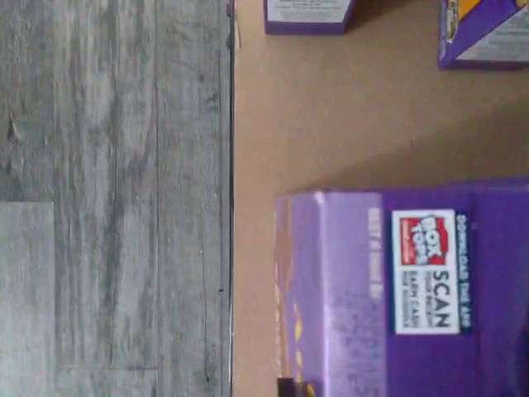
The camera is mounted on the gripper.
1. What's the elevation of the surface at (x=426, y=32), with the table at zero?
0 inches
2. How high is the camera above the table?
12 inches
